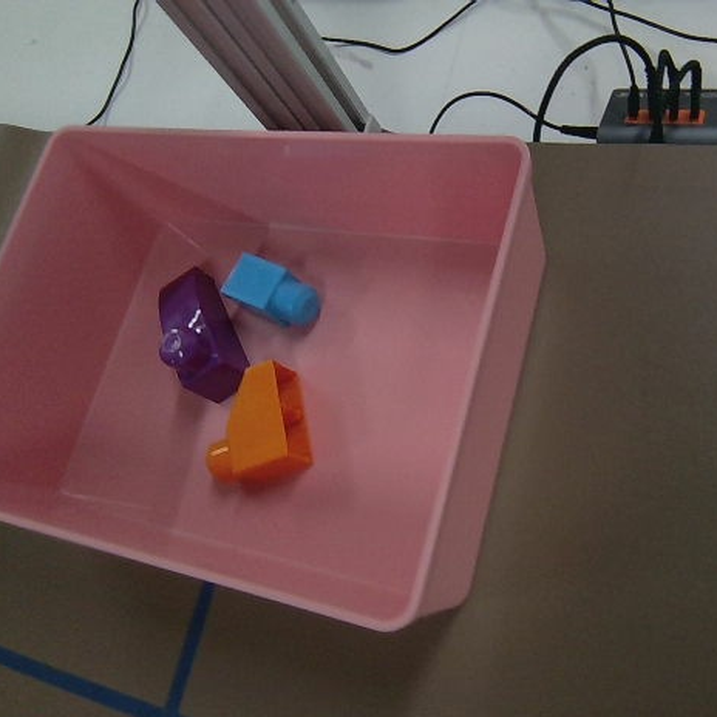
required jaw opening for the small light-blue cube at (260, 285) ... 0.032 m
